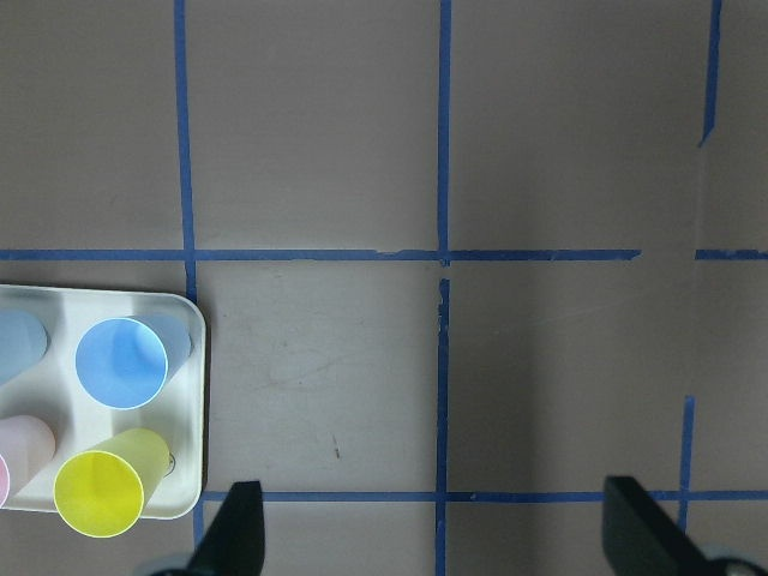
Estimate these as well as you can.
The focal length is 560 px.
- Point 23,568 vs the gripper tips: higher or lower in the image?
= lower
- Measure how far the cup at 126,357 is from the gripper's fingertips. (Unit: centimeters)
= 42.3
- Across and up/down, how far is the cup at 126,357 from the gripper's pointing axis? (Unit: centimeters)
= left 25.1 and down 4.2
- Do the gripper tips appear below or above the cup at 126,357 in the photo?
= below
